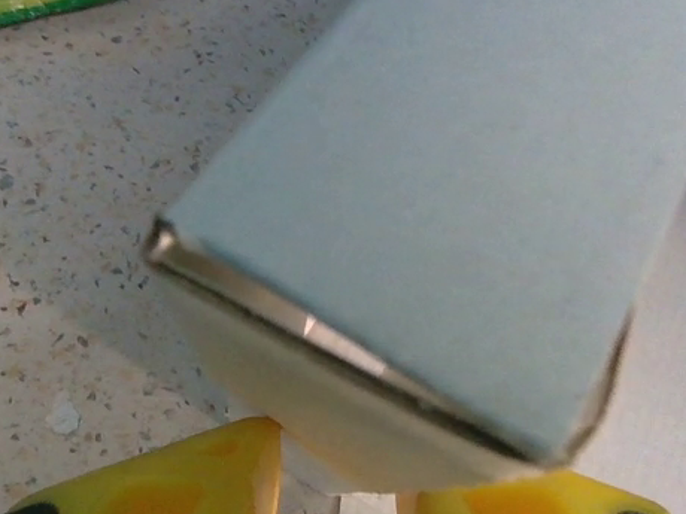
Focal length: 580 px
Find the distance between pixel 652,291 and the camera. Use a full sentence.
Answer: In camera coordinates, pixel 652,291 has a depth of 19.7 centimetres.
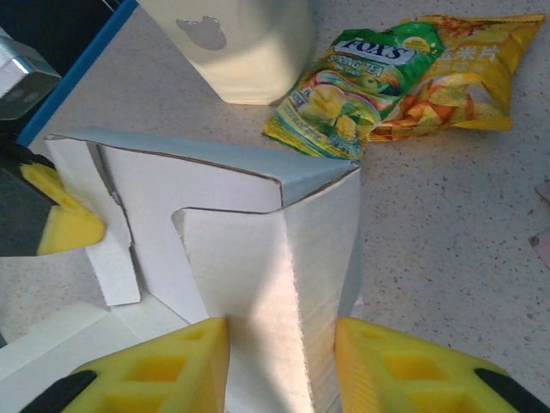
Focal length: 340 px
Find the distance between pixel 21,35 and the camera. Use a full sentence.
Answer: In camera coordinates, pixel 21,35 has a depth of 55.6 centimetres.
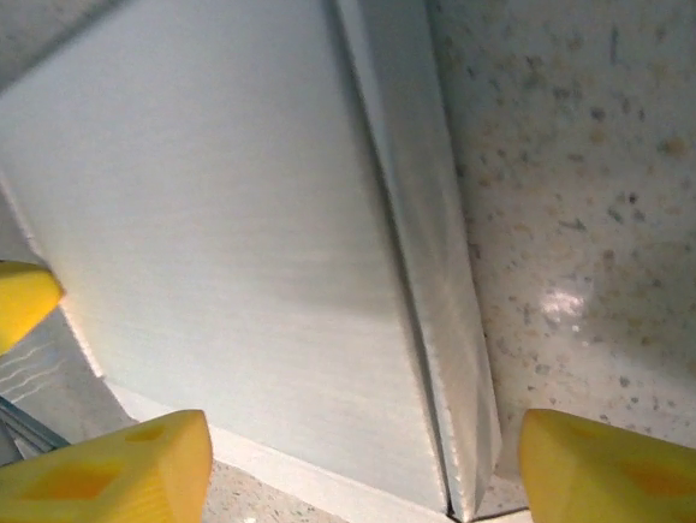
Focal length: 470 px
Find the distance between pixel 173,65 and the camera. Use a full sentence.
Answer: In camera coordinates, pixel 173,65 has a depth of 11.0 centimetres.
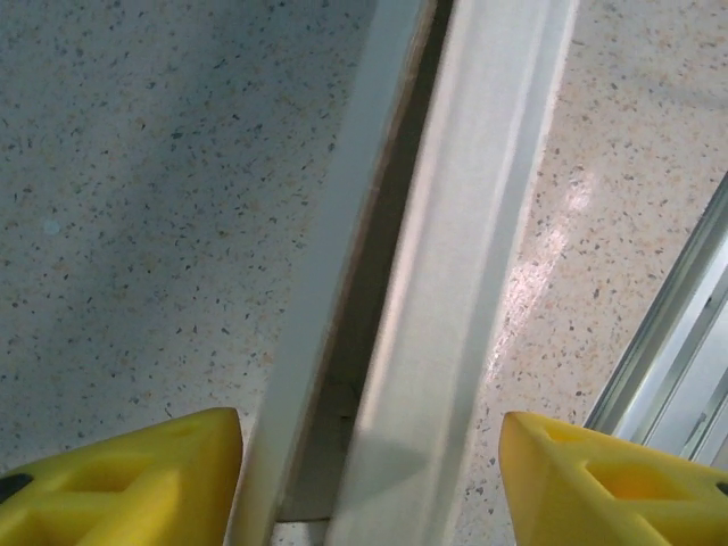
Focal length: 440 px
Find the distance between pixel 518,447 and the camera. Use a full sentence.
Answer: In camera coordinates, pixel 518,447 has a depth of 8.3 centimetres.
